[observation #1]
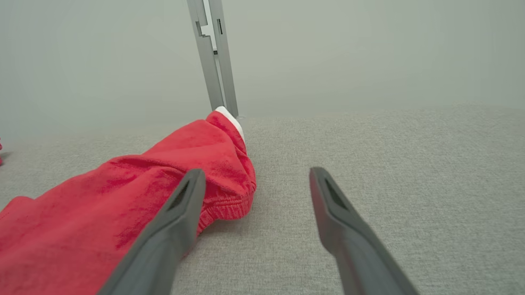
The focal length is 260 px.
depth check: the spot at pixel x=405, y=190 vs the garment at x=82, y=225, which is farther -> spot at pixel x=405, y=190
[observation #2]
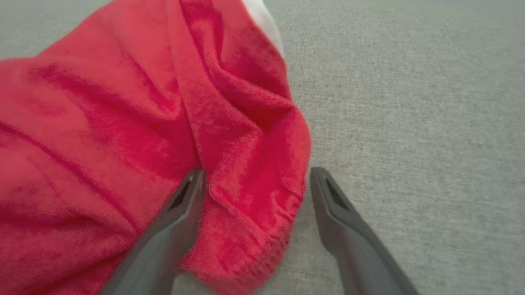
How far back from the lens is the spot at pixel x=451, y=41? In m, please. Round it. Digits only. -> 0.19
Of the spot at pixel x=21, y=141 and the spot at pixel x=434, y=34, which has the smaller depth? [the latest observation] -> spot at pixel x=21, y=141
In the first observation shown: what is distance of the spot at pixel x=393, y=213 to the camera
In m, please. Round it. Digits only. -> 0.24
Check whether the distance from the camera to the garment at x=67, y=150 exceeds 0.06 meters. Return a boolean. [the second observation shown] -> True
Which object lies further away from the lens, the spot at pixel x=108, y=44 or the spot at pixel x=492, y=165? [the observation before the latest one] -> spot at pixel x=108, y=44
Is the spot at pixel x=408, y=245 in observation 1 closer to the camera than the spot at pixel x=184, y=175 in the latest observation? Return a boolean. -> False
